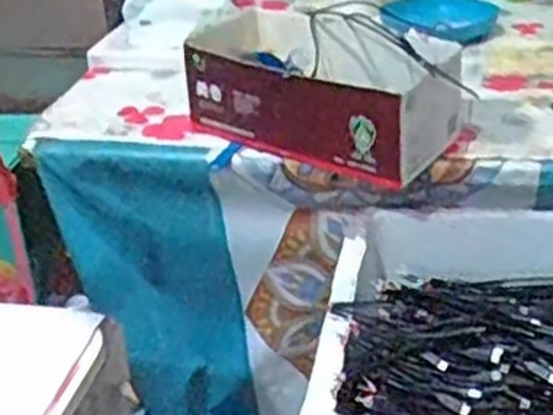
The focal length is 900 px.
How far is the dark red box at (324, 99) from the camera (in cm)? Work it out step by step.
Opposite edges: (183, 45), (461, 126)
True span ≈ 28.6 cm
Span in the image = sqrt((461 - 183)^2 + (126 - 45)^2) = 290 px
Distance from the camera = focal length * true span / span in the image = 900 * 28.6 / 290 = 88.8 cm
